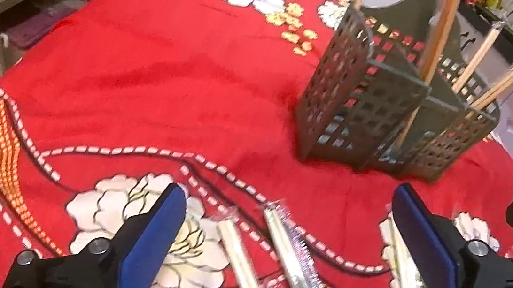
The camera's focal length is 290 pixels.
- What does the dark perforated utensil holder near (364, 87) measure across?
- 87 mm
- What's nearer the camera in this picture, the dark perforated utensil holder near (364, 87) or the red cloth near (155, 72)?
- The dark perforated utensil holder
